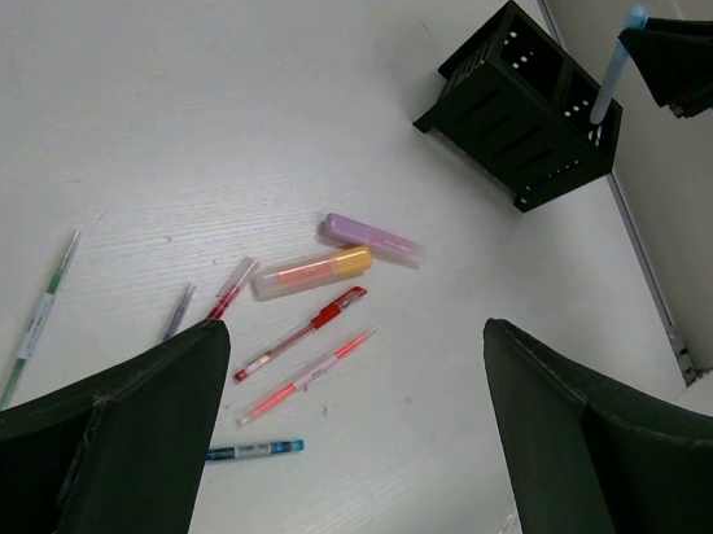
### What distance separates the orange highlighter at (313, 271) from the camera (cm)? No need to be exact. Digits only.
47

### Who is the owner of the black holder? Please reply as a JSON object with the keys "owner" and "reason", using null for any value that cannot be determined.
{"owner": null, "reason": "The photo does not show who owns the black holder."}

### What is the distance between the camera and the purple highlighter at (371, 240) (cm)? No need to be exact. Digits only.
51

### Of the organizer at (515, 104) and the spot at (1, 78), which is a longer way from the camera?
organizer at (515, 104)

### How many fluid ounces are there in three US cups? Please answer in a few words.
24 US fluid ounces

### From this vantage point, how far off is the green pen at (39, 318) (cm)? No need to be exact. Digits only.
37

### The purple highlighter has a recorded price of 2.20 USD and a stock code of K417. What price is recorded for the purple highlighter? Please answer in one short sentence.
The recorded price of the purple highlighter is 2.20 USD.

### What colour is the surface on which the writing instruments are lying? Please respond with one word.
White

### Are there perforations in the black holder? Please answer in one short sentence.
Yes, the black holder has perforations.

